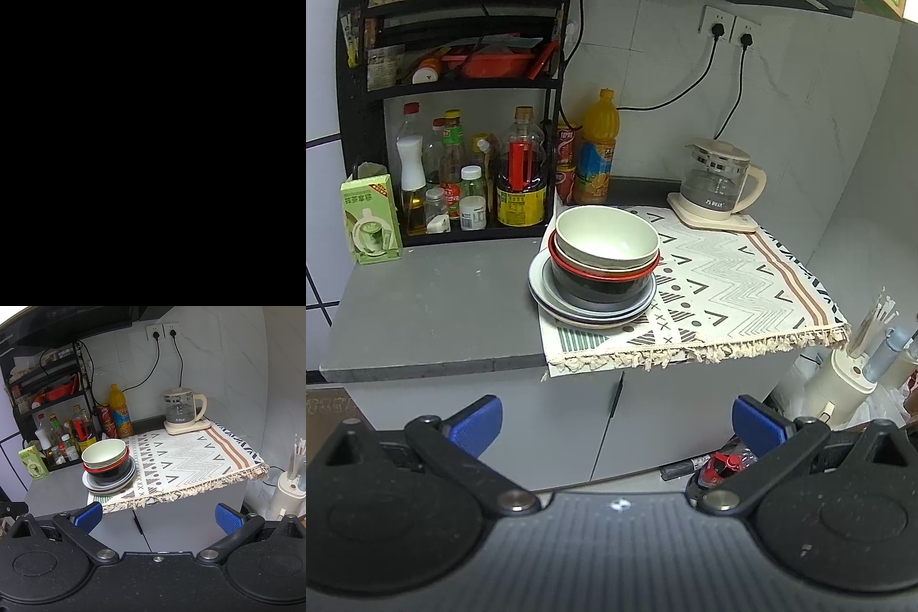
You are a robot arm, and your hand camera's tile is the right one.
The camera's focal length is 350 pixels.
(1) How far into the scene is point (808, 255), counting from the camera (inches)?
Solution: It's about 51.8 inches away.
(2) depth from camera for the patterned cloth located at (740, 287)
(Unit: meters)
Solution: Somewhere near 0.659 meters.
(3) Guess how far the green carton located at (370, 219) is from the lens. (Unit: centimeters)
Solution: Maybe 49.6 centimeters.
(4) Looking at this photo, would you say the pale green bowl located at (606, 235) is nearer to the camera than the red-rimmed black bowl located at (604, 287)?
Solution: No
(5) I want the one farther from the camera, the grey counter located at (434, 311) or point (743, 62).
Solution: I'd go with point (743, 62).
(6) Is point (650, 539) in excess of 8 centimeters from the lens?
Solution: No
